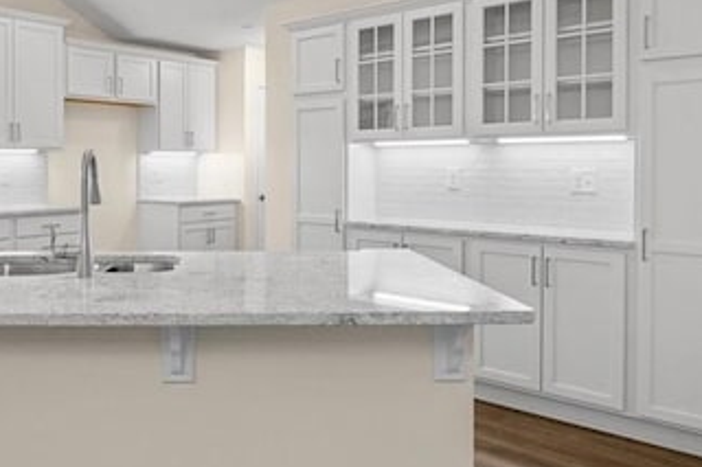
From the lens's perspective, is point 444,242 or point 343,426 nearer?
point 343,426

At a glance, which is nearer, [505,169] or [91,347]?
[91,347]

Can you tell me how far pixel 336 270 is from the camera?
2.43 meters

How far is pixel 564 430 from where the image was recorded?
3.87 m

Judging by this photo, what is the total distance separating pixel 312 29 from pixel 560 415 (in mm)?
2764

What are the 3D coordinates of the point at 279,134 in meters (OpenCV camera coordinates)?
(-0.54, -0.74, 5.46)

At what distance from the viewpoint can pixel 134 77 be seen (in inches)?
245

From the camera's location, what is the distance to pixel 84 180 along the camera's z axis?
2.12m

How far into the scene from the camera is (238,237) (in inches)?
276

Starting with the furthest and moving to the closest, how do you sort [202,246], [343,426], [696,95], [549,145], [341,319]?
[202,246] > [549,145] > [696,95] > [343,426] > [341,319]

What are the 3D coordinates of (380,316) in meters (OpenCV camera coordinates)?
(0.06, 0.20, 1.84)

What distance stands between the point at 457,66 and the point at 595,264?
4.28 ft

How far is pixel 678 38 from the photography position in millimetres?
3487

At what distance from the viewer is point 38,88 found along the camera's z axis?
5.41 m

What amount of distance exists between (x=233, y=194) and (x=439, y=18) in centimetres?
339

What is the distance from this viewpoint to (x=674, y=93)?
3.52 m

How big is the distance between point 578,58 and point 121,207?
13.9 ft

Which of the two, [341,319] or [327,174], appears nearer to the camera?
[341,319]

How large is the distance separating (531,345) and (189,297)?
252 centimetres

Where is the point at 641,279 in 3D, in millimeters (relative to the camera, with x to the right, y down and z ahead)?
(1310, 199, 3659)

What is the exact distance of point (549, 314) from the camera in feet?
13.0

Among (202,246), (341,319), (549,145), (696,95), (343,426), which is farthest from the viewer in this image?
(202,246)

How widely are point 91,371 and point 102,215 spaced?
4.68 meters
